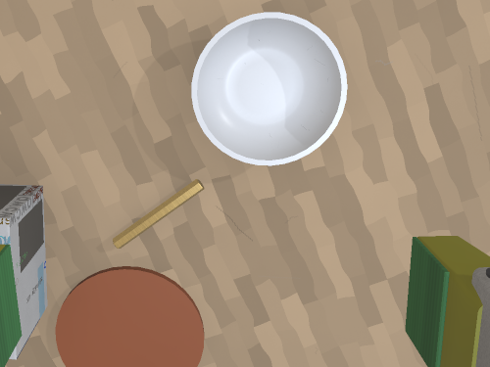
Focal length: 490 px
In this wrist-cam shot, is the driver bit located at (158, 213) right of the fingers? (yes/no)
no
Looking through the gripper camera, what's the vertical distance between the gripper's aim line and the bowl located at (269, 88)?
up 0.015 m
How do I reposition the tool tip sideways and up or down so it's aimed at the coaster located at (129, 330)?
left 0.046 m, then down 0.139 m
sideways + vertical offset from gripper axis to the spot at (380, 303)
right 0.109 m, then down 0.119 m
At what distance from the camera does the bowl located at (269, 88) appear?
0.273 m
Still short of the driver bit located at (158, 213) after the jaws advance 0.09 m straight ahead? (yes/no)
yes
fingertips to the spot at (360, 347) under 0.51 m? (yes/no)
yes
How far in front of the tool tip does the coaster located at (129, 330) sit along the gripper's pointing direction, ignoring sideways offset?
0.172 m
